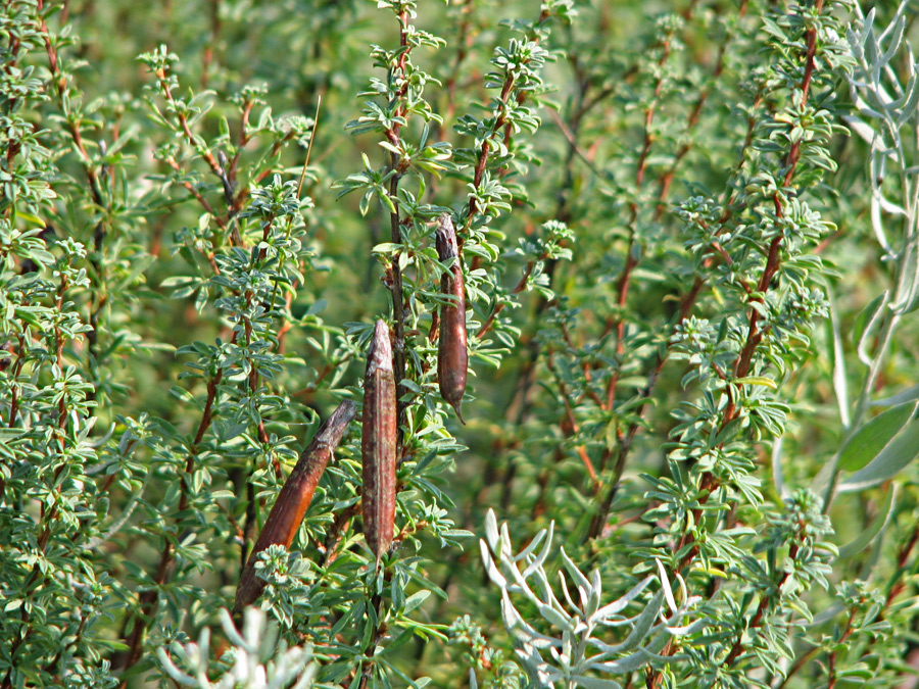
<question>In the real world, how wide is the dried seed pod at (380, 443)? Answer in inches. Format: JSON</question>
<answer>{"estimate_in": 0.3}</answer>
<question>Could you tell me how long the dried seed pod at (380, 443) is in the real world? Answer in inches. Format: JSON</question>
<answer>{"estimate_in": 2.0}</answer>
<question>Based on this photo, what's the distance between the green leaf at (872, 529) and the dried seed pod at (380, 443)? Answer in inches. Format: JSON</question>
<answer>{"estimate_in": 5.3}</answer>
